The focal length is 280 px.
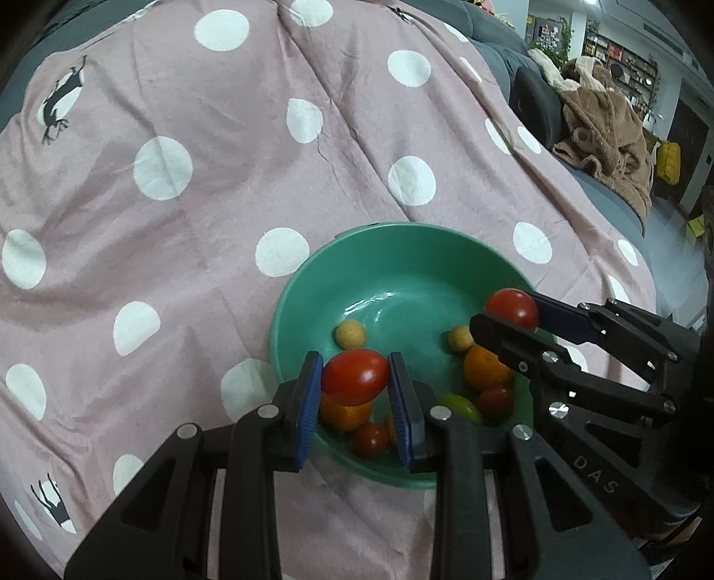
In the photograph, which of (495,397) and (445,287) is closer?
(495,397)

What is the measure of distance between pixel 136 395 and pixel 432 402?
0.286 meters

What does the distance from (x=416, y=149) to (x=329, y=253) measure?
23.1cm

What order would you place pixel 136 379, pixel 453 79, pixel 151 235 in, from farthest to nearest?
pixel 453 79 → pixel 151 235 → pixel 136 379

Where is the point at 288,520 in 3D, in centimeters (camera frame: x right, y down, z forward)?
(-5.0, 16.6, 14.2)

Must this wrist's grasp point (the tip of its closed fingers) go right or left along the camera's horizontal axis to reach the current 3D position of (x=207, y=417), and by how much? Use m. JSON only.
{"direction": "left", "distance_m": 0.127}

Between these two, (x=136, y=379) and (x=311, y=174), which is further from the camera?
(x=311, y=174)

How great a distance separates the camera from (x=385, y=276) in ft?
0.871

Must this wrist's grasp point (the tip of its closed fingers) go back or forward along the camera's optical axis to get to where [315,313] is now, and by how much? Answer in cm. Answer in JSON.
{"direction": "forward", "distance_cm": 9.8}

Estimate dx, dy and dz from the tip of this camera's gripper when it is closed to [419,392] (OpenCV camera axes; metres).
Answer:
(0.022, 0.001, -0.039)

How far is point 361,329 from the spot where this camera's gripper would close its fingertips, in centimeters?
10.9

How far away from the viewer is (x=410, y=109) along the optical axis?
0.324m

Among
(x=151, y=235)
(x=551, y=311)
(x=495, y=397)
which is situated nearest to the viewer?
(x=551, y=311)

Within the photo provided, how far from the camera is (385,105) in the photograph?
31.9 cm

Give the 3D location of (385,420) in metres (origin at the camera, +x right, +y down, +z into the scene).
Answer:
(0.022, 0.100, 0.196)

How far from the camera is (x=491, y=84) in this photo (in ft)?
1.334

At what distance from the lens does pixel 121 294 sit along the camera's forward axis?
227 mm

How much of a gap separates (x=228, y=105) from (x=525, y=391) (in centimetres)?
40.0

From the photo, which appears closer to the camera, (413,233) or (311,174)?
(413,233)

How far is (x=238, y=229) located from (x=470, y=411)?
0.311 m

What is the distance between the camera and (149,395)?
7.94 inches

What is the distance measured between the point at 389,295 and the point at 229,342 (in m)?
0.160

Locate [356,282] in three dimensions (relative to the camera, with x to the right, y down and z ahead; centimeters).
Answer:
(-0.1, -0.9, 25.3)

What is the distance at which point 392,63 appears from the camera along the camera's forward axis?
29.5cm

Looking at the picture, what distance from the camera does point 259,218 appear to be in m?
0.321

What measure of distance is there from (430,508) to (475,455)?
16.0 cm

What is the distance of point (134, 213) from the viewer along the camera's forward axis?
0.674ft
